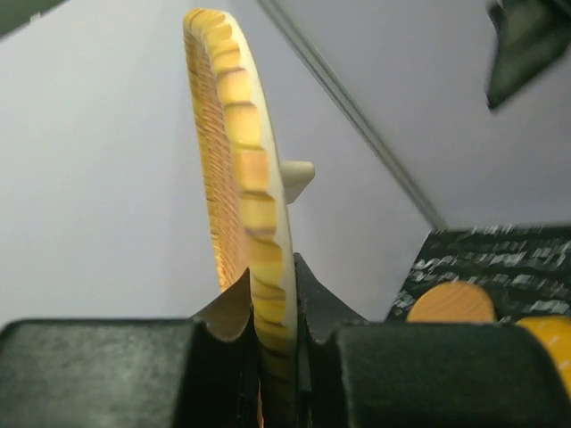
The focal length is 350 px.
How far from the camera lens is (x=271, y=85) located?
76.5 cm

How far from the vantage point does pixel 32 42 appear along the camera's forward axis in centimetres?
54.0

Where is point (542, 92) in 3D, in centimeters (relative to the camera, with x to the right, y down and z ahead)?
(43.7, -21.4, 58.8)

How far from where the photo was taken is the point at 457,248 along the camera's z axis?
880mm

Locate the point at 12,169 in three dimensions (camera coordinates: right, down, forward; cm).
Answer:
(-40.8, -7.1, 51.2)

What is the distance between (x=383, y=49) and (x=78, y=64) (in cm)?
56.6

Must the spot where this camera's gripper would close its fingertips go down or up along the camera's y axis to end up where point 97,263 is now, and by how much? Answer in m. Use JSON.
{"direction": "down", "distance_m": 0.055}

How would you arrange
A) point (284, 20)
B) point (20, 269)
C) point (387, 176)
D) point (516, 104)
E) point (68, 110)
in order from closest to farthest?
1. point (20, 269)
2. point (68, 110)
3. point (516, 104)
4. point (284, 20)
5. point (387, 176)

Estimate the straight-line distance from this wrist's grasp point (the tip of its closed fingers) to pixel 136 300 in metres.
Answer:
0.52

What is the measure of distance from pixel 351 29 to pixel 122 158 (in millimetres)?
519

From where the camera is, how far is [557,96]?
0.58 m

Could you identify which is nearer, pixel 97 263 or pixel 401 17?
pixel 97 263

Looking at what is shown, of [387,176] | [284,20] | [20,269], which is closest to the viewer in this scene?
[20,269]

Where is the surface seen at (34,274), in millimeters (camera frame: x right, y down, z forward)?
(-377, 85, 513)

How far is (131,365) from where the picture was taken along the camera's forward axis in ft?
0.10

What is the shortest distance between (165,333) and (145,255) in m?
0.61

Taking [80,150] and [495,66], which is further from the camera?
[80,150]

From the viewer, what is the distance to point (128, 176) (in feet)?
1.95

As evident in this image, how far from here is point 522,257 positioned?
2.398 ft

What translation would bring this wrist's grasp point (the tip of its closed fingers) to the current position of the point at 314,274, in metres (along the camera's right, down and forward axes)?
(0.064, 0.108, 0.630)

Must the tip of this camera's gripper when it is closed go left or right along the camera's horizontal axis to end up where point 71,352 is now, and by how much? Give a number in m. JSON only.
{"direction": "left", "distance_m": 0.018}

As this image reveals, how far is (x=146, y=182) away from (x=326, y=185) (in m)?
0.40

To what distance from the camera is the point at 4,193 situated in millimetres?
504

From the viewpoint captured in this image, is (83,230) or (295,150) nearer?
(83,230)

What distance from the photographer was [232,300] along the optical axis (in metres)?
0.09

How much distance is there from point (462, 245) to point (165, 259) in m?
0.71

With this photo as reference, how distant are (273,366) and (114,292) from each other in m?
0.56
